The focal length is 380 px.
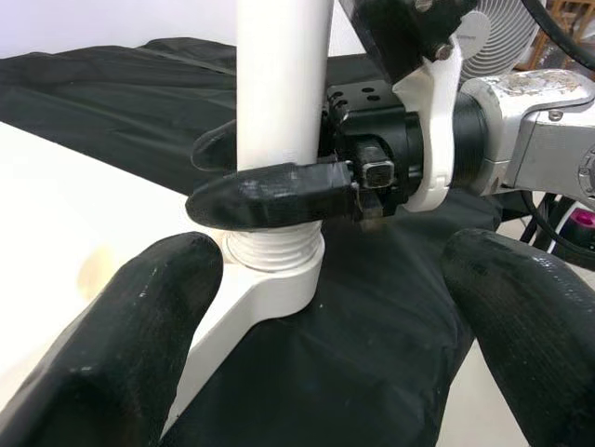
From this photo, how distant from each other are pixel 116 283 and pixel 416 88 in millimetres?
127

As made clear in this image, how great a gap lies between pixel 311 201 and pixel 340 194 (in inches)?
0.46

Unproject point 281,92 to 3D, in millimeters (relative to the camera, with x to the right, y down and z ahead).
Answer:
(-8, -49, 140)

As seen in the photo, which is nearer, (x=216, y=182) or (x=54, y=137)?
(x=216, y=182)

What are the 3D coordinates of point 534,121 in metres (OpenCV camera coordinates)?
(0.102, -0.045, 0.164)

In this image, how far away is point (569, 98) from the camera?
0.17m

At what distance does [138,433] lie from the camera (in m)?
0.06

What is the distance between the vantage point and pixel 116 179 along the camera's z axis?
0.25 metres

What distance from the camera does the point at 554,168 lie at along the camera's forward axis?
17.0 cm

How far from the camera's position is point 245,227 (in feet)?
0.48

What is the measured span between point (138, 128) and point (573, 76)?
0.34 metres

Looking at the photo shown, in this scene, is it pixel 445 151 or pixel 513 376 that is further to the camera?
pixel 445 151

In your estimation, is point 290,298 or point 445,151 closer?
point 445,151

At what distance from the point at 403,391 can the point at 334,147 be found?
0.385 feet

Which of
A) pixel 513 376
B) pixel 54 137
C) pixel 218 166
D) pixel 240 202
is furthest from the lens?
pixel 54 137

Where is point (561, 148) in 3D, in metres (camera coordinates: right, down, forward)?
(0.115, -0.034, 0.166)

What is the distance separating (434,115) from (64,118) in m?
0.37

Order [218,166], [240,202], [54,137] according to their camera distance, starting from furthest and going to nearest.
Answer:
[54,137] → [218,166] → [240,202]

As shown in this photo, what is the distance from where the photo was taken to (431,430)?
0.16m

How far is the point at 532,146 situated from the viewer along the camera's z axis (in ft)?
0.55

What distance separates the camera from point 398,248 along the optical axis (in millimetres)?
254

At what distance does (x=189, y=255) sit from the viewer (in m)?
0.08

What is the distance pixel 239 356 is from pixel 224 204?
0.09m
